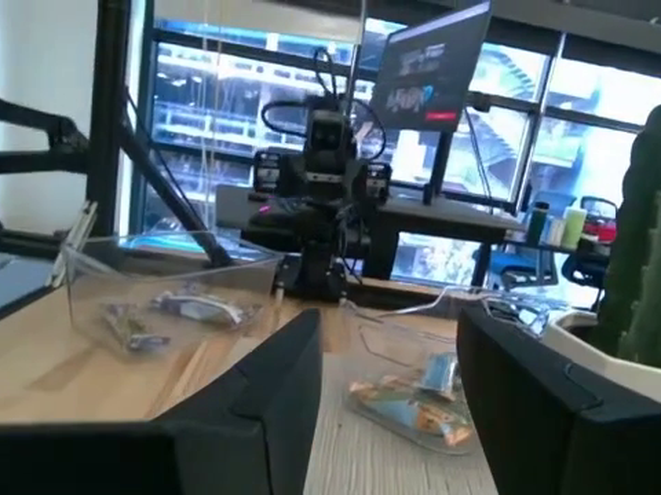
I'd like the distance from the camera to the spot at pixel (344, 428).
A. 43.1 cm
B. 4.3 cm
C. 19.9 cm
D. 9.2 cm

A.

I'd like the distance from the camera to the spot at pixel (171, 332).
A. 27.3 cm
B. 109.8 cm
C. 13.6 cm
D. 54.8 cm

D.

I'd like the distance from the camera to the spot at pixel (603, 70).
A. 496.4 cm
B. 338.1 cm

B.

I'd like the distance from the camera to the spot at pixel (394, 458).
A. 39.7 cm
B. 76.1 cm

A.

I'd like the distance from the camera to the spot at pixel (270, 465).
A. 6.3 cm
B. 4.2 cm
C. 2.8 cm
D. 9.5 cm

A.

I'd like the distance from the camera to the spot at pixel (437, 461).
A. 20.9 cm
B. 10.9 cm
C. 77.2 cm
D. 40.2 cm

D.

